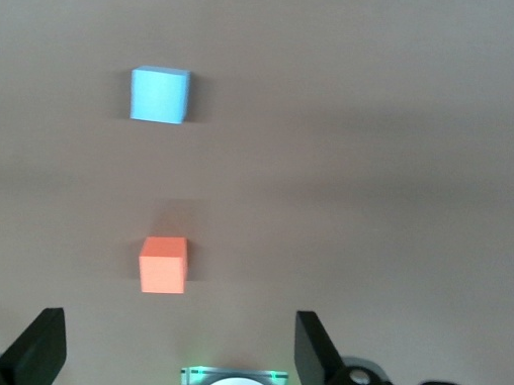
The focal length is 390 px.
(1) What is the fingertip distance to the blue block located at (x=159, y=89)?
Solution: approx. 35.5 cm
